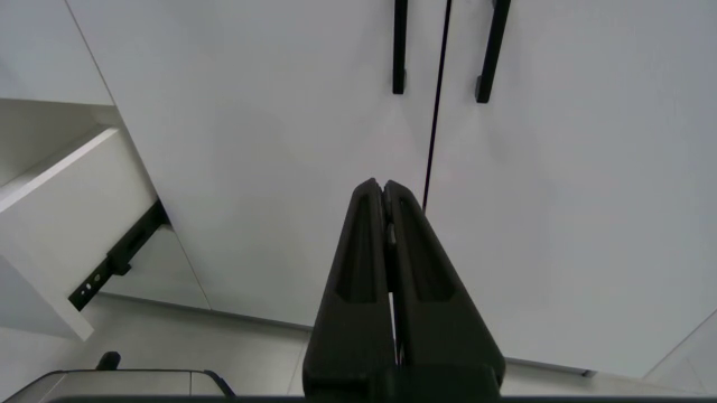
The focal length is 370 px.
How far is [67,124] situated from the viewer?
69.3 centimetres

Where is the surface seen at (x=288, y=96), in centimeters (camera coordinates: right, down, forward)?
(-7.2, -11.4, 39.0)

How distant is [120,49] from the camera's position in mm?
393

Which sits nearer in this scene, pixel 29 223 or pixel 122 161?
pixel 29 223

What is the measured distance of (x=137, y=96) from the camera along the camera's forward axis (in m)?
0.429

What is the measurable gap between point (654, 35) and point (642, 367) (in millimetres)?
557

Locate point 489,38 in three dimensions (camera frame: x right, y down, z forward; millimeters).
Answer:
(117, -145, 317)

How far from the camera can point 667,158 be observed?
0.356 m

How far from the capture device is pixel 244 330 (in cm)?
76.6

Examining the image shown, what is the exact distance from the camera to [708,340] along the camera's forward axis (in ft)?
1.698

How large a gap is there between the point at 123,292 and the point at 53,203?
0.437 metres

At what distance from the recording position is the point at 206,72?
0.390m

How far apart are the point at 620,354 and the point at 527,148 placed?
443 mm

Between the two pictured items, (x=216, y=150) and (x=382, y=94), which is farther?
(x=216, y=150)

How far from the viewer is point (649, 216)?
0.403 meters

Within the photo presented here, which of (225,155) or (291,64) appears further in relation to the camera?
(225,155)

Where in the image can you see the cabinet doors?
(426, 133)

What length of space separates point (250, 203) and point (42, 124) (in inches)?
18.45
